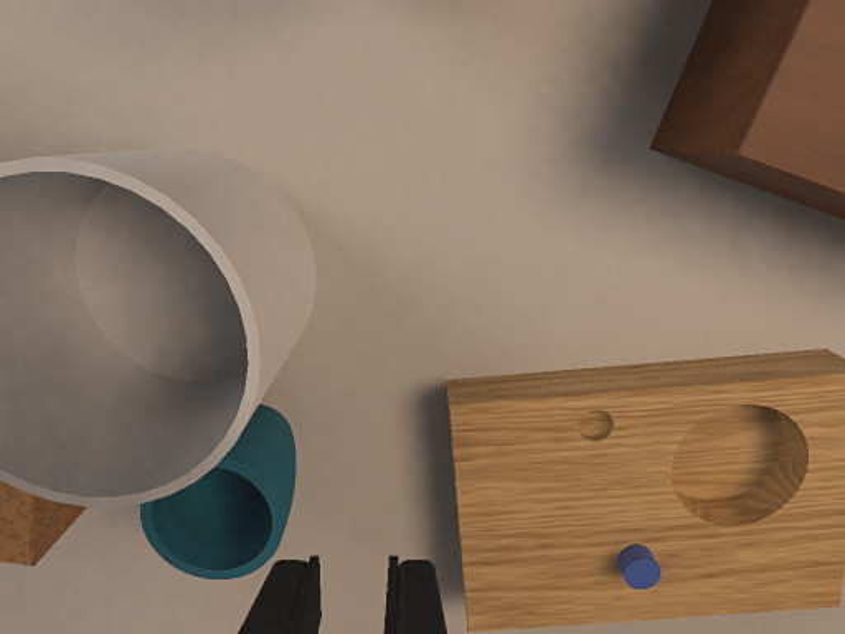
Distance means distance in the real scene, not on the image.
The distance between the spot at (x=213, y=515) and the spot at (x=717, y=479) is 19.3 cm.
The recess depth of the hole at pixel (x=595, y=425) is 0.5 cm.
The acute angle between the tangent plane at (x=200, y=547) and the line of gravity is 2 deg.
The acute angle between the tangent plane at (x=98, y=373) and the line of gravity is 0 deg.
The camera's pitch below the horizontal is 73 deg.
